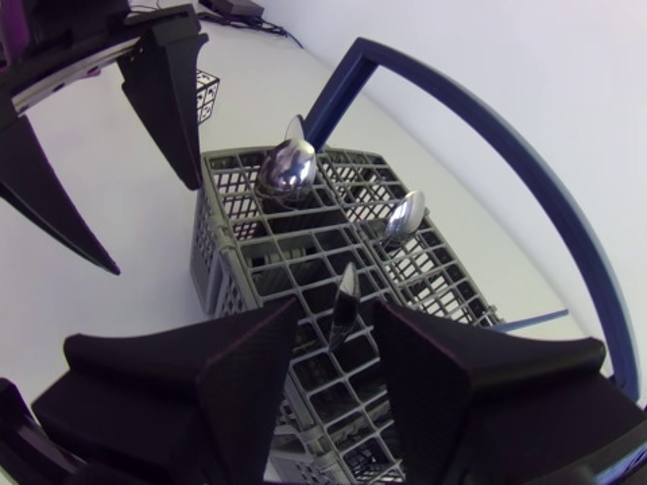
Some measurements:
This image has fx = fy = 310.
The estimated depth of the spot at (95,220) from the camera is twenty-two centimetres.
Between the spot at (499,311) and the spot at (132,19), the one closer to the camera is the spot at (132,19).
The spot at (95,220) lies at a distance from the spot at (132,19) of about nineteen centimetres.
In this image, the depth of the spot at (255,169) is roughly seventeen centimetres.
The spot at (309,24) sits sixty-eight centimetres from the camera.
